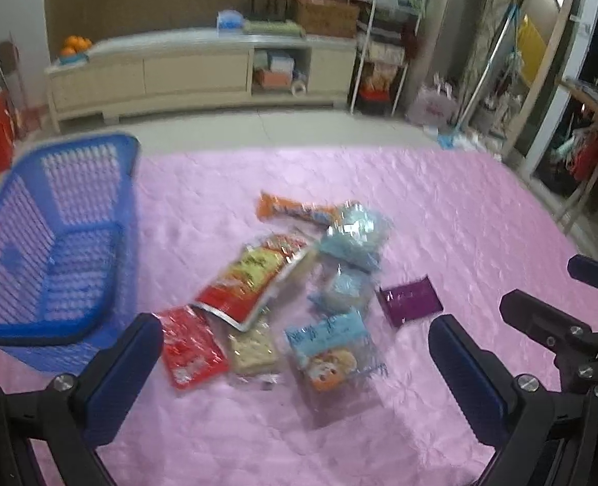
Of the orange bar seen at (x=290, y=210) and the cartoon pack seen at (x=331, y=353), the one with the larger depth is the orange bar.
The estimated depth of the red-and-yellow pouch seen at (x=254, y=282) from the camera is 32.0 centimetres.
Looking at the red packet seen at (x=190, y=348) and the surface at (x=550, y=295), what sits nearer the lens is the red packet seen at (x=190, y=348).
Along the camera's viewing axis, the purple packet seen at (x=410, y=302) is 36.2 centimetres out.
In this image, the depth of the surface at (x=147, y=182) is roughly 45.2 centimetres.
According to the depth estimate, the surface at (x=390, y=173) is 52.6 centimetres from the camera.
